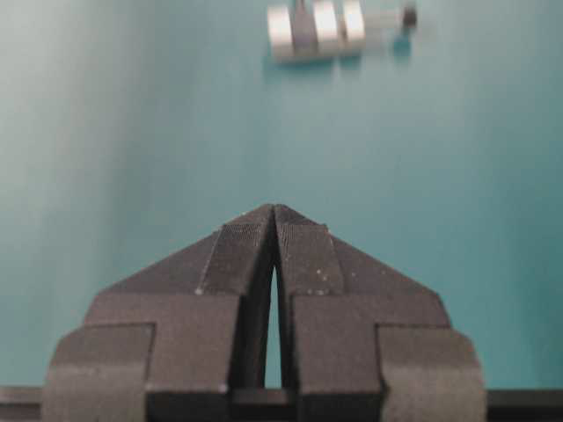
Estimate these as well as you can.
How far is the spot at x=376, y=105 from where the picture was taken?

~39.0cm

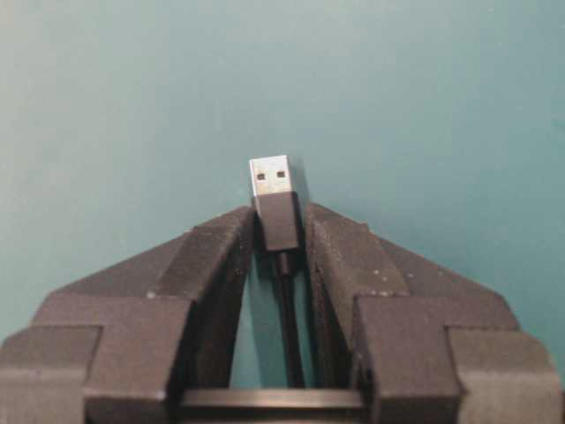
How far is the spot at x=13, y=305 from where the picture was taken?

~15.2cm

